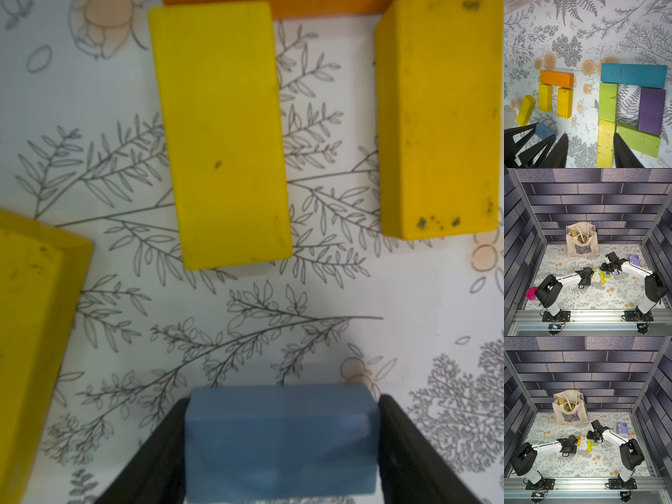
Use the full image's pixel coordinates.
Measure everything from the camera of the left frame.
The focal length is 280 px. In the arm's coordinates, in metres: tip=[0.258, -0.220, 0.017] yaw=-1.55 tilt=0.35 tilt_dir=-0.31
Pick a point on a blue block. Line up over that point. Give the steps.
Blue block: pixel (281, 439)
Going straight down, the gripper lands at: (280, 410)
Gap right in the picture: about -0.002 m
Gap up in the picture: about 0.000 m
Picture right, in the arm's axes = (cos(yaw), sin(yaw)) = (cos(-1.55), sin(-1.55)) = (0.021, -1.000)
Picture up, in the arm's axes = (-sin(yaw), cos(yaw)) = (1.000, 0.021)
Move = gap right * picture right + gap up * picture up = -0.002 * (0.021, -1.000) + 0.000 * (1.000, 0.021) = (0.000, 0.002) m
Goal = tip + move = (0.258, -0.220) + (0.000, 0.002) = (0.258, -0.218) m
Distance to move = sqrt(0.000^2 + 0.002^2) = 0.002 m
Lined up before the move (within 0.02 m)? 0.002 < 0.02, so yes
